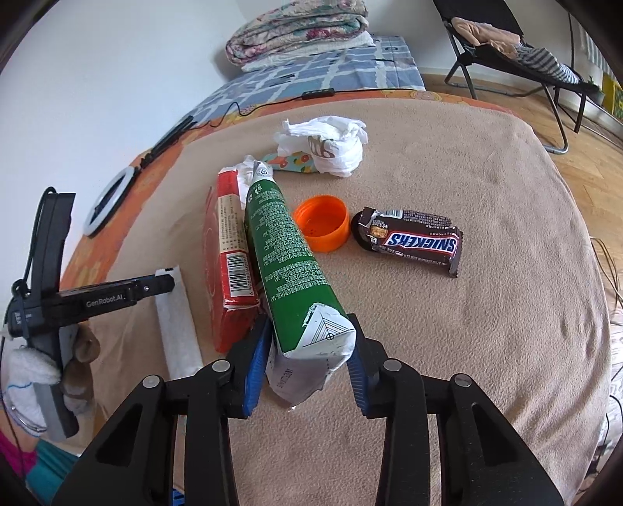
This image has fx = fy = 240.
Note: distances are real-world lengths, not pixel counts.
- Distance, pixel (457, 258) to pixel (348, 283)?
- Approximately 87 millimeters.
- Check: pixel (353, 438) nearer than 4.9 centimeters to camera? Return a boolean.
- false
